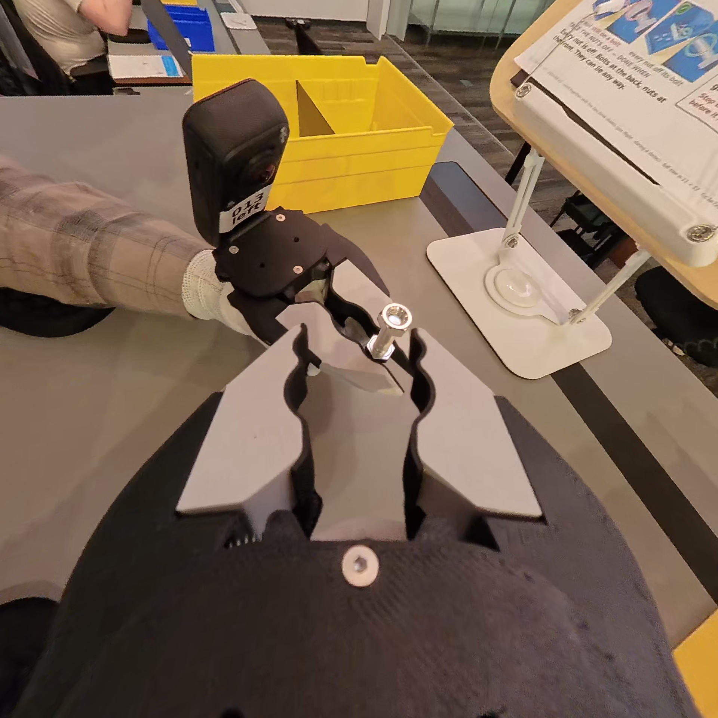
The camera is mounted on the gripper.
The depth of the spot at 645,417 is 32.8 centimeters.
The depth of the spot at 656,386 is 35.1 centimeters.
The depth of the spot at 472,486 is 6.6 centimeters.
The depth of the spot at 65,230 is 23.9 centimeters.
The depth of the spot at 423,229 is 43.7 centimeters.
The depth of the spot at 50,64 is 136.3 centimeters.
